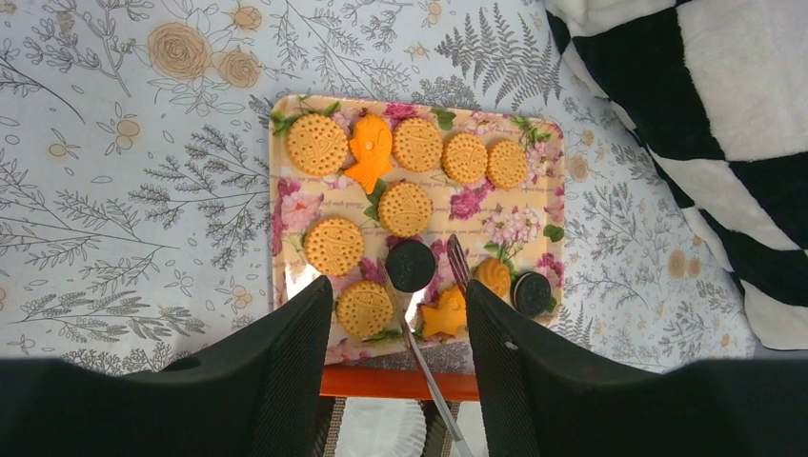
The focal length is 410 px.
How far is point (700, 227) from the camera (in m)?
0.547
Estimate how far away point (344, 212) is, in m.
0.343
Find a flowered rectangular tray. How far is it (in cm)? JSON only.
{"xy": [506, 223], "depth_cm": 41.6}
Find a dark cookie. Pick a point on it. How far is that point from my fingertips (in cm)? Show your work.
Where the fingertips would meet: at (400, 284), depth ≈ 14.9 cm
Dark cookie: at (411, 259), depth ≈ 35.7 cm
Forward = object depth - fingertip depth = 35.7 - 14.9 = 20.8 cm
Right of the fingertips ≈ 0.6 cm
Down from the fingertips ≈ 0.4 cm
Distance = sqrt(forward^2 + right^2 + down^2) = sqrt(20.8^2 + 0.6^2 + 0.4^2) = 20.8 cm
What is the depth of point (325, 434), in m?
0.307
